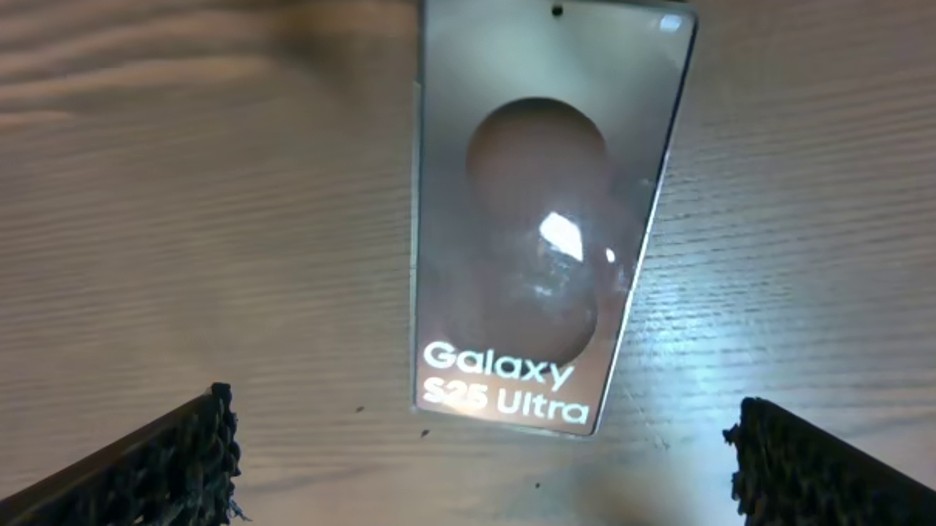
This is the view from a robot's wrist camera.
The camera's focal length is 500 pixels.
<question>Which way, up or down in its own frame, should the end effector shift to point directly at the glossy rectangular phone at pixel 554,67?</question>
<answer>Up.</answer>
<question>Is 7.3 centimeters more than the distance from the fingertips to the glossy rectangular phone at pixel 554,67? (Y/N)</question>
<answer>N.</answer>
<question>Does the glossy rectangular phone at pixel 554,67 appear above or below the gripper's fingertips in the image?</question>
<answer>Above.</answer>
